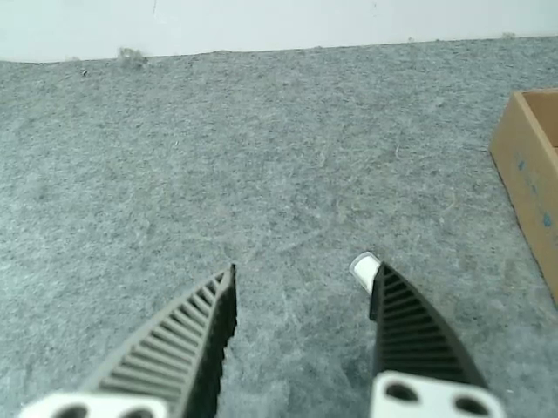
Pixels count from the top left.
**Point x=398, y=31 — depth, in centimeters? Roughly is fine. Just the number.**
37

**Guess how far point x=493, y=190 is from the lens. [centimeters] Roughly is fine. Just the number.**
25

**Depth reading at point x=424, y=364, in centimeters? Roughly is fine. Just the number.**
9

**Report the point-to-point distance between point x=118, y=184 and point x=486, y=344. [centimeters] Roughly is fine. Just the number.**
24

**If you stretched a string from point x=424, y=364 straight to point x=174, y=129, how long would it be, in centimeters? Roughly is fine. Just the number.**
26

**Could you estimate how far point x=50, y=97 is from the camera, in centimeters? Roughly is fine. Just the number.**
34

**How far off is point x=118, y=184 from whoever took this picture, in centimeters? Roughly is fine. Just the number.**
27

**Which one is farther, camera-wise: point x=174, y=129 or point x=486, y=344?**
point x=174, y=129

